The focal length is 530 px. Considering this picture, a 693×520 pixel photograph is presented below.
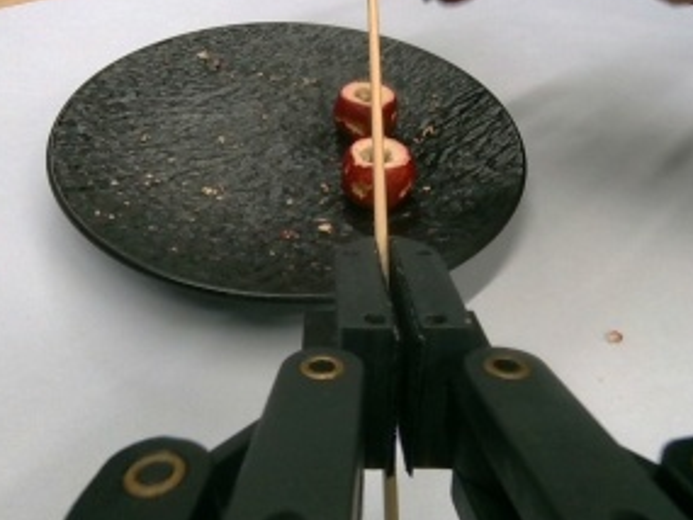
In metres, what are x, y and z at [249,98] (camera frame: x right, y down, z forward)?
(-0.050, -0.084, 0.271)

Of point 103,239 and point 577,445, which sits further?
point 103,239

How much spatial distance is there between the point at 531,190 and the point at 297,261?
0.426 ft

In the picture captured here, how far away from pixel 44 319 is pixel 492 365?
16.9 centimetres

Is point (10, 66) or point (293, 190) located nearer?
point (293, 190)

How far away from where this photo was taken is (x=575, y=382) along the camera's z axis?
18.5 cm

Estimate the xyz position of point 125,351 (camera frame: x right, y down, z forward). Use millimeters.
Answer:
(-75, 31, 177)

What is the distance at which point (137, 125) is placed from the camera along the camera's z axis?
9.44 inches

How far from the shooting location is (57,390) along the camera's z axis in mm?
166

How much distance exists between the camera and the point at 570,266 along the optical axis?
224 millimetres

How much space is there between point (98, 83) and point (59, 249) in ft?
0.296

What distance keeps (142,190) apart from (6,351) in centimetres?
7.7

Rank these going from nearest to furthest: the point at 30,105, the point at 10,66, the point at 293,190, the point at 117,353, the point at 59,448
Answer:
the point at 59,448
the point at 117,353
the point at 293,190
the point at 30,105
the point at 10,66

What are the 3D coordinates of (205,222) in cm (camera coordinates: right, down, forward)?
(-5.5, -1.5, 20.4)

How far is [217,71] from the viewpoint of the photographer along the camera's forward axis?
11.05 inches

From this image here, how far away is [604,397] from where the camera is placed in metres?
0.182

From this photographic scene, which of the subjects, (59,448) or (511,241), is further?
(511,241)

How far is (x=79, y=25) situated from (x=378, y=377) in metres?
0.357

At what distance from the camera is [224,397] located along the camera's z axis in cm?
17.0

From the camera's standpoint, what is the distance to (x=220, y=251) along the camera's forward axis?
18.9 cm

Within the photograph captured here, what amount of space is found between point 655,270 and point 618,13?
0.940 feet

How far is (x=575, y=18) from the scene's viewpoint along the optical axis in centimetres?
40.6

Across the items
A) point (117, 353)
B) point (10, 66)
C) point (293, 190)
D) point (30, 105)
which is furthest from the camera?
point (10, 66)
